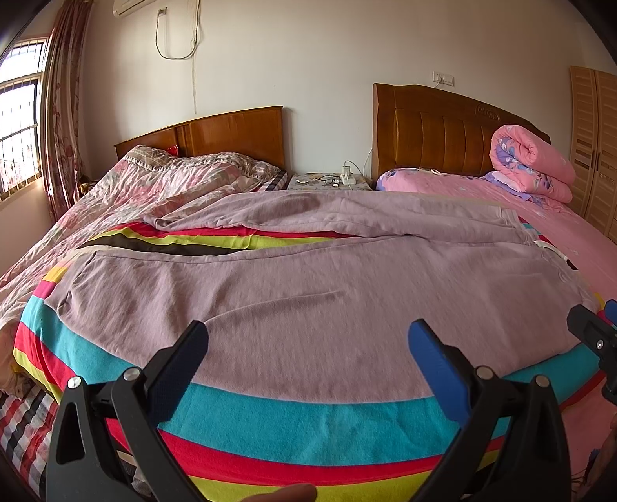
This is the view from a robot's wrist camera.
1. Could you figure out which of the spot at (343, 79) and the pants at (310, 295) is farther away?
the spot at (343, 79)
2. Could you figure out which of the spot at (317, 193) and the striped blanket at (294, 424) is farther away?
the spot at (317, 193)
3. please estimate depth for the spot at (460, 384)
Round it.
6 cm
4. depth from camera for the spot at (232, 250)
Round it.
37 cm
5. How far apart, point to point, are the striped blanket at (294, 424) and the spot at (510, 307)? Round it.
29 cm
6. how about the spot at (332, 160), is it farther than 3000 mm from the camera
no
